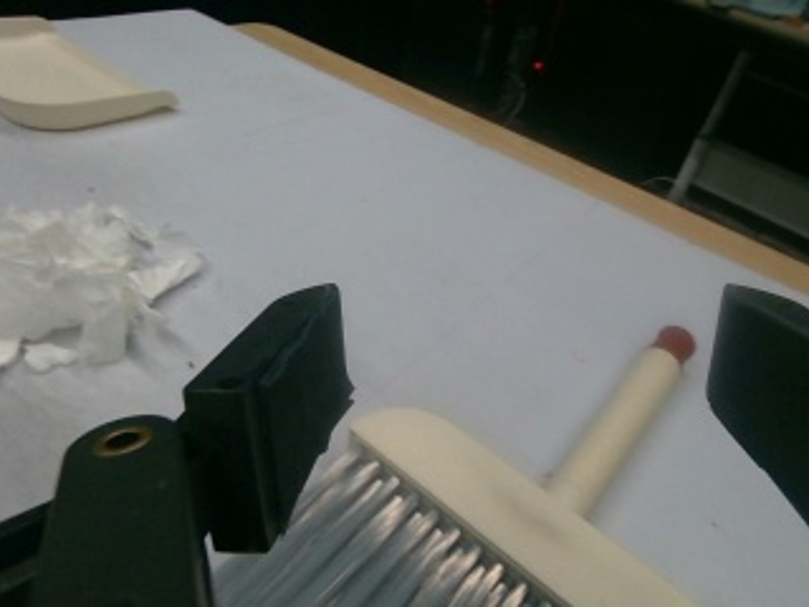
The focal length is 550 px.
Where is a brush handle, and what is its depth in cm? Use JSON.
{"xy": [577, 486], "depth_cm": 23.5}
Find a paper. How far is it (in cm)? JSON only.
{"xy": [59, 271], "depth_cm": 24.4}
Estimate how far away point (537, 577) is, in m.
0.20
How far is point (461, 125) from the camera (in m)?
0.56
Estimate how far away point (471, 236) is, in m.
0.37
